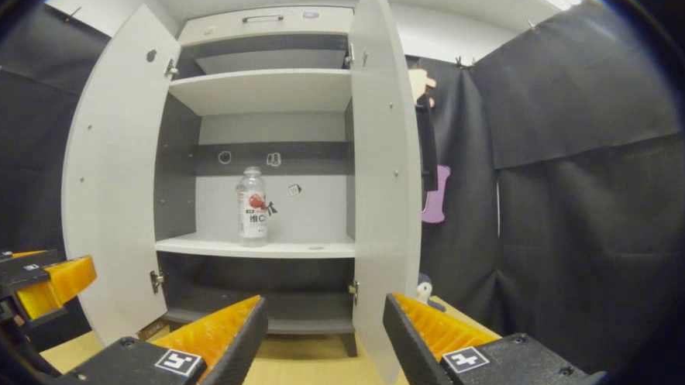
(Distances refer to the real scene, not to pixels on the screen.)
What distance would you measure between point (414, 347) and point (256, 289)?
76.5 cm

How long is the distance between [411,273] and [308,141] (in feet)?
2.01

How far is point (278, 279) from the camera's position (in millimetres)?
769

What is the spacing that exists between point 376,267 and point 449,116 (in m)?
1.04

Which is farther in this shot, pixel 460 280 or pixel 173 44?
pixel 460 280

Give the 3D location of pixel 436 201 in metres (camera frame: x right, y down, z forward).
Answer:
(0.432, 0.045, 1.080)

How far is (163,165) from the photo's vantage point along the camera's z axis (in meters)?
0.50

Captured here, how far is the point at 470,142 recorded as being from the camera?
1.09 m

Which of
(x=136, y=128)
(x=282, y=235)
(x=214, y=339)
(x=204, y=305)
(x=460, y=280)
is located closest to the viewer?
(x=214, y=339)

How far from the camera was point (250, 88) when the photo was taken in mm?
550

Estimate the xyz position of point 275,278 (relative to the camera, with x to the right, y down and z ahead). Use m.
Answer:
(-0.221, 0.329, 0.767)

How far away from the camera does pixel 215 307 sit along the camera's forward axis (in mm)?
542

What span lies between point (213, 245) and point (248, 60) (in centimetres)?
61.3

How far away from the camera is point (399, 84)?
27.0 centimetres

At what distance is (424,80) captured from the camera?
1.11 meters

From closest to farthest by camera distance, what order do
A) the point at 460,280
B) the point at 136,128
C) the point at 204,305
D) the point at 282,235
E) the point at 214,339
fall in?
the point at 214,339
the point at 136,128
the point at 204,305
the point at 282,235
the point at 460,280

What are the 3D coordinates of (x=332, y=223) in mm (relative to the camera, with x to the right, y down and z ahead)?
(-30, 110, 771)

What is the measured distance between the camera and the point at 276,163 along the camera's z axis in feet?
2.48

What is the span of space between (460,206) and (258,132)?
0.94 m

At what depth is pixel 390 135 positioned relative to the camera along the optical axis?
30.9 centimetres

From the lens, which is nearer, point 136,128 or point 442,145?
point 136,128

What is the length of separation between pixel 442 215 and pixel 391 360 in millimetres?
918
